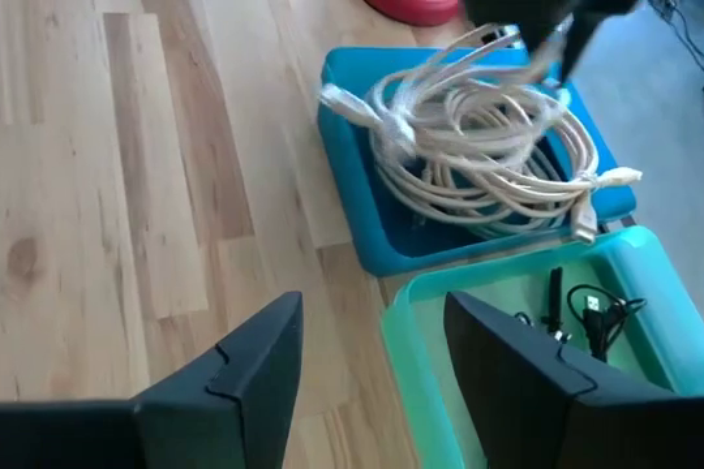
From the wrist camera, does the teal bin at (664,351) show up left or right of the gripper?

Right.

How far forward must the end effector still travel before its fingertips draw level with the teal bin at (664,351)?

21.4 centimetres.

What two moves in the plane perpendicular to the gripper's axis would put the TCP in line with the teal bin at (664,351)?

Right by 27.4 centimetres, down by 17.0 centimetres.

